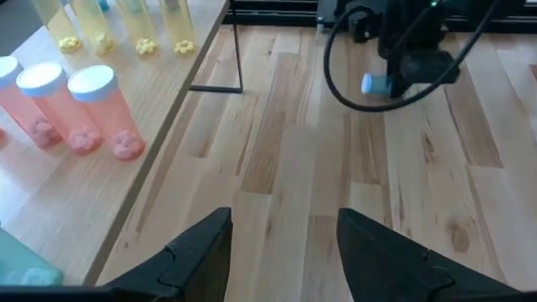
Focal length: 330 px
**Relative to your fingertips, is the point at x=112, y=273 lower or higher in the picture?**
In the picture, the point at x=112, y=273 appears lower than the fingertips.

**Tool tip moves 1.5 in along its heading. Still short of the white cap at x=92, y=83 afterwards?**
Yes

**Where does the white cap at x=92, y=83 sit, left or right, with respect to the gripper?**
That's left.

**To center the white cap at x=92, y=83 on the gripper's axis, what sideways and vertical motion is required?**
Move 4.2 in left and 1.5 in up.

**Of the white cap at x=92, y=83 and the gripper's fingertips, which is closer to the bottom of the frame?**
The gripper's fingertips are closer to the bottom edge than the white cap at x=92, y=83.

